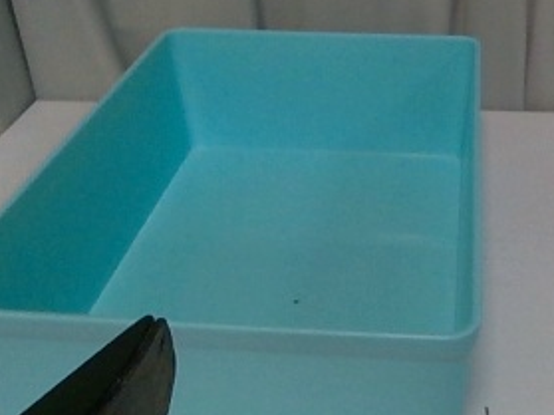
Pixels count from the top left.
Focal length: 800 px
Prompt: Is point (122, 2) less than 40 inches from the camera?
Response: Yes

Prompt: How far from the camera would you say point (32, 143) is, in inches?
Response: 27.2 inches

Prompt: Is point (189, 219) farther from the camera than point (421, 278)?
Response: Yes

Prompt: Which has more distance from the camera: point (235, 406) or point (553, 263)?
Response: Point (553, 263)

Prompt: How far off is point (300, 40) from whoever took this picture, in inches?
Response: 22.8 inches

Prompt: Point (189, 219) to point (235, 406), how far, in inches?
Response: 9.1 inches

